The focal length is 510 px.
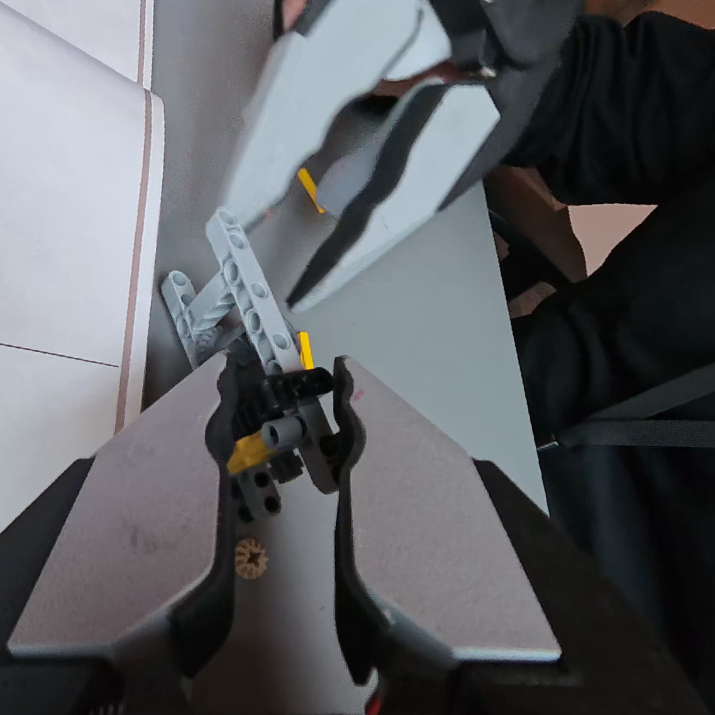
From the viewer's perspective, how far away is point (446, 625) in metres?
0.07

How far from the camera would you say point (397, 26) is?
16.8 cm

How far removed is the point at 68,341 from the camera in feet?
0.43

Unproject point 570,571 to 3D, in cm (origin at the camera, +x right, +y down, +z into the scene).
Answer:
(3.0, 3.2, 7.6)

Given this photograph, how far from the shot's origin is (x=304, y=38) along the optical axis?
153 millimetres

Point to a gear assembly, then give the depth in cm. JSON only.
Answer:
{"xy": [276, 430], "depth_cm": 12.6}

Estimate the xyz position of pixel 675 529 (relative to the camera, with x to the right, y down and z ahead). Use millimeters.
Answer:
(196, 113, 343)

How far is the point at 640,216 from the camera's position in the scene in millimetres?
2710

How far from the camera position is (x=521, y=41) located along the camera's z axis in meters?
0.19

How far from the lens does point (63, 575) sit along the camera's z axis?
0.210 feet

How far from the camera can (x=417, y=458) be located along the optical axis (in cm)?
9.5
